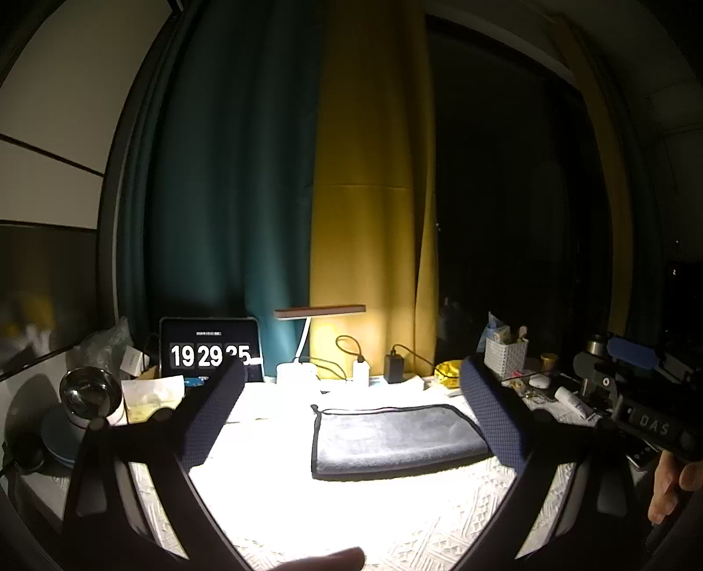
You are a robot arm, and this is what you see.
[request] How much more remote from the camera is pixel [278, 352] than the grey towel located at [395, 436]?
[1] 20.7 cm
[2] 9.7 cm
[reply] 1
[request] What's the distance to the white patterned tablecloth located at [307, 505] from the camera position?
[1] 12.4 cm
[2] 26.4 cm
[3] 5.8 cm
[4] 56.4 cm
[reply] 2
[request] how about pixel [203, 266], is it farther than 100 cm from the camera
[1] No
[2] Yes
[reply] 1
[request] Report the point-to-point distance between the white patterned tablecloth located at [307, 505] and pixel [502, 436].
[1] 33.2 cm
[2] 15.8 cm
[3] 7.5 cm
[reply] 1
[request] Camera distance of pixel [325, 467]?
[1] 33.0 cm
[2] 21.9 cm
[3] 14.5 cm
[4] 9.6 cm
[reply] 1
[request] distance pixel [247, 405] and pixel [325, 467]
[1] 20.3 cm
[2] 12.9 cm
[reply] 1
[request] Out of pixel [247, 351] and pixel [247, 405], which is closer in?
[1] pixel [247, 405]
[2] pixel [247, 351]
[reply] 1
